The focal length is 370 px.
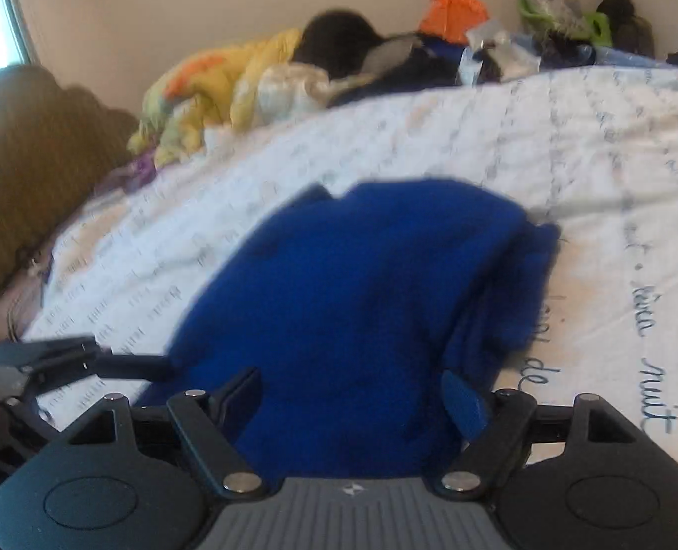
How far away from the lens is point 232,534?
1.70 inches

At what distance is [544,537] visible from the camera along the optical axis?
3.8 centimetres

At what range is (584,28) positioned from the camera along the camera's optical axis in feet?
4.810

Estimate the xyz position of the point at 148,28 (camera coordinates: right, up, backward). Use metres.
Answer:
(-1.153, 1.478, -1.644)

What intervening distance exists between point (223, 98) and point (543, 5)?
1944 mm

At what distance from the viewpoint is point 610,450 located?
0.053 metres

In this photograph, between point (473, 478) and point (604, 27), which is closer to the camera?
point (473, 478)

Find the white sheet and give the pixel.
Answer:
(607, 151)

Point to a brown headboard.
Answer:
(24, 151)

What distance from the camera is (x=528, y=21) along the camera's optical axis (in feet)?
5.290

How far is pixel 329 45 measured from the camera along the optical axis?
0.832 m

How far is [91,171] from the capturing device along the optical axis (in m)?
1.397

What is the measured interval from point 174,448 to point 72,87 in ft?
6.766

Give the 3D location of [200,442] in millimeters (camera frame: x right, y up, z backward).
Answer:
(-29, -34, -68)

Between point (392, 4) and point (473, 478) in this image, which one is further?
point (392, 4)

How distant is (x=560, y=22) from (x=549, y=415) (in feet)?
7.704

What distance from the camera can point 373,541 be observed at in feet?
0.140

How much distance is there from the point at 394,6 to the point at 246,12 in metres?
0.836

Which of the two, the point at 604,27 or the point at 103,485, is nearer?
the point at 103,485
